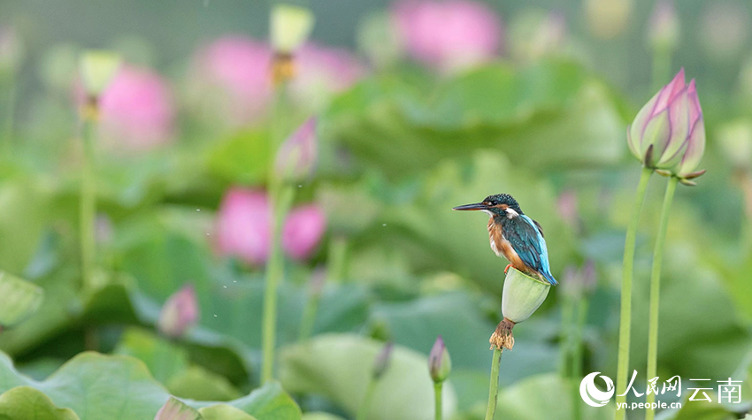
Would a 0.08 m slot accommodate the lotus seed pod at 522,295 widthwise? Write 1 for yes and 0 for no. 1
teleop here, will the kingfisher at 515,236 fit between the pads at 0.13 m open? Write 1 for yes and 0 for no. 1
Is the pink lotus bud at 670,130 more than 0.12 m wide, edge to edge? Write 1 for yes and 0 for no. 0
